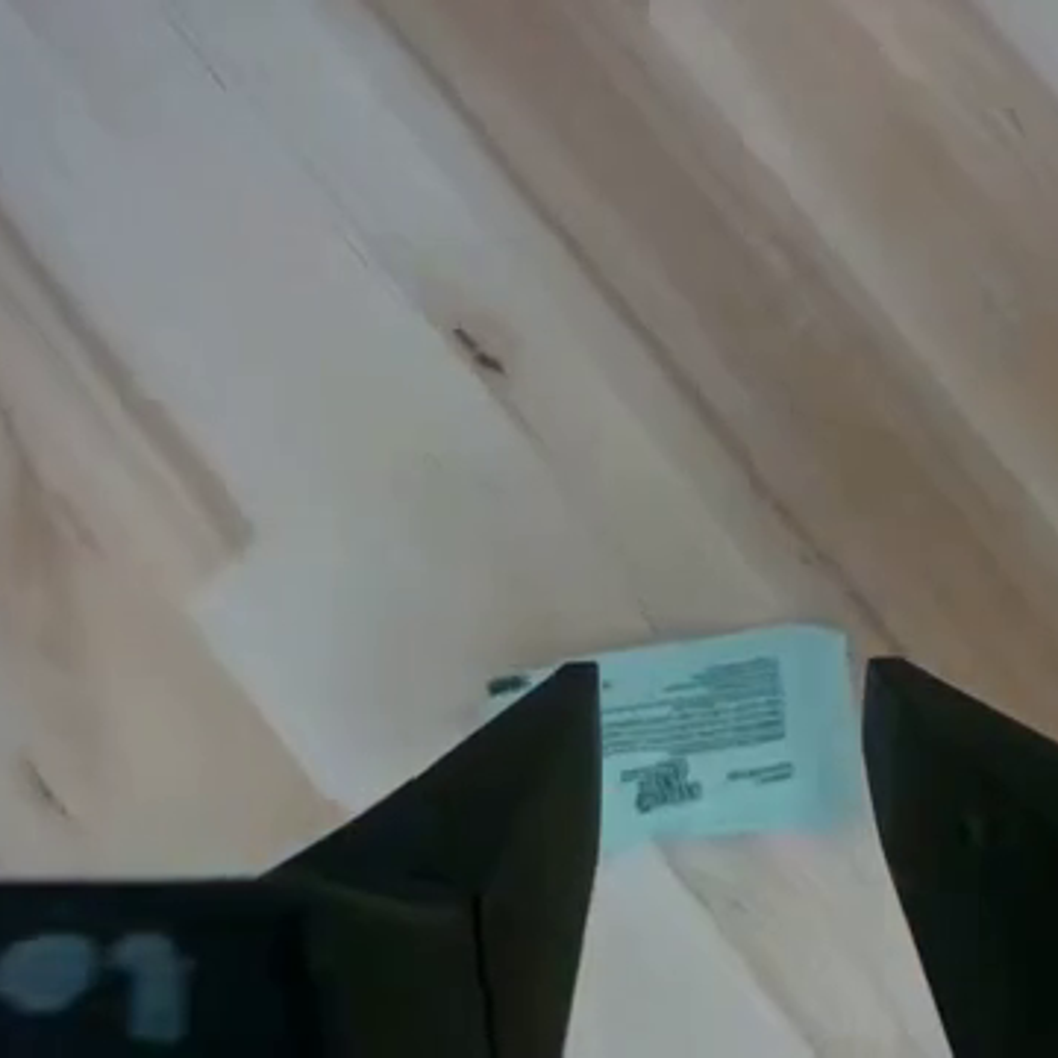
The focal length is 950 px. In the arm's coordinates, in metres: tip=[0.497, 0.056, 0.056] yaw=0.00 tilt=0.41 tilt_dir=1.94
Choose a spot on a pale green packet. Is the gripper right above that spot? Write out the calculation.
Pale green packet: at (730, 721)
Where the gripper would land: (766, 660)
Offset right in the image ≈ -0.006 m
Offset up in the image ≈ -0.010 m
Image right, in the arm's axes = (cos(yaw), sin(yaw)) = (cos(0.00), sin(0.00)) = (1.000, 0.000)
Image up, in the arm's axes = (-sin(yaw), cos(yaw)) = (0.000, 1.000)
Move = offset right × image right + offset up × image up = -0.006 × (1.000, 0.000) + (-0.010) × (0.000, 1.000) = (-0.006, -0.010) m
New position = tip + move = (0.497, 0.056) + (-0.006, -0.010) = (0.491, 0.046) m
Distance to move = √((-0.006)² + (-0.010)²) = 0.012 m
Lined up (within 0.02 m)? 0.012 < 0.02, so yes
